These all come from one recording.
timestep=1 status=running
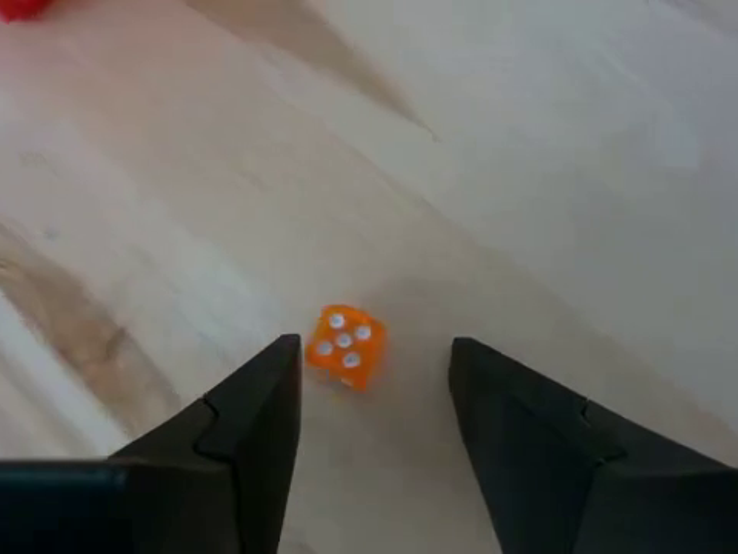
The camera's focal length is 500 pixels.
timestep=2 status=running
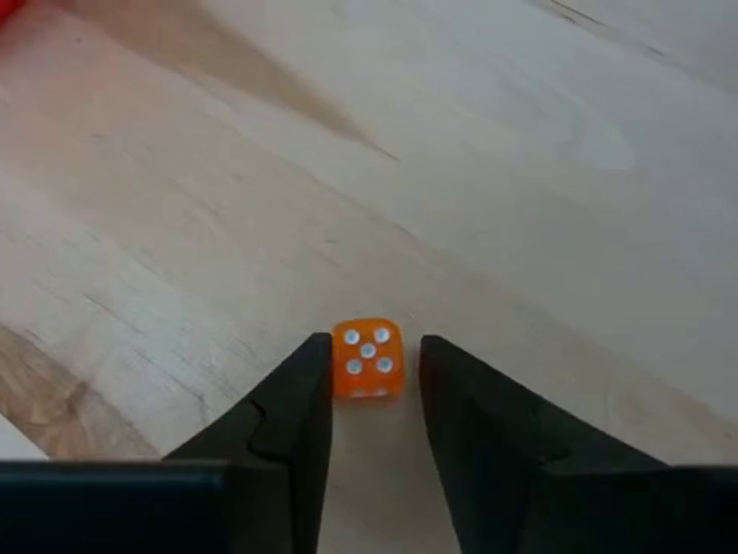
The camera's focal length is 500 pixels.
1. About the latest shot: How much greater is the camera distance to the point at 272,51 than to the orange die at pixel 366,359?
0.031 m
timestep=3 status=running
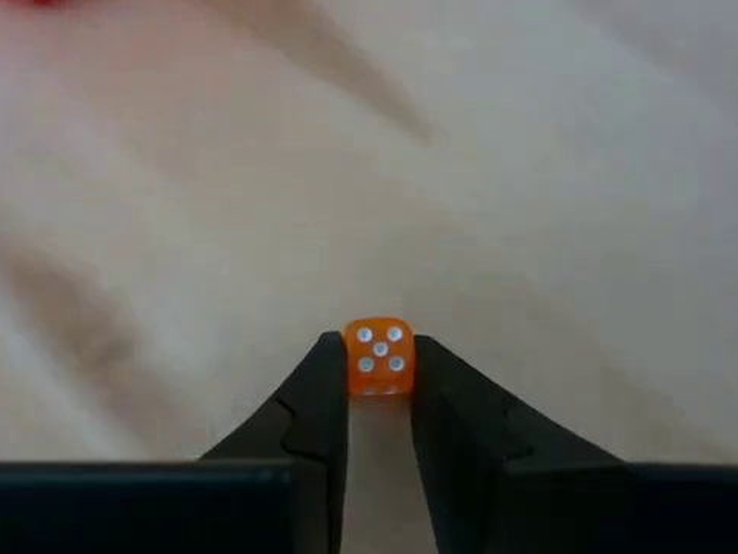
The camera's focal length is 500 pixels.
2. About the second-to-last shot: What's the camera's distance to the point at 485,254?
0.114 m
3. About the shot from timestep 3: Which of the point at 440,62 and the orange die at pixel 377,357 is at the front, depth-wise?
the orange die at pixel 377,357
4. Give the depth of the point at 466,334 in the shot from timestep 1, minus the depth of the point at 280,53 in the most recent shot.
-0.028 m
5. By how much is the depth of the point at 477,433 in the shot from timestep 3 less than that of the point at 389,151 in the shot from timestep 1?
0.064 m
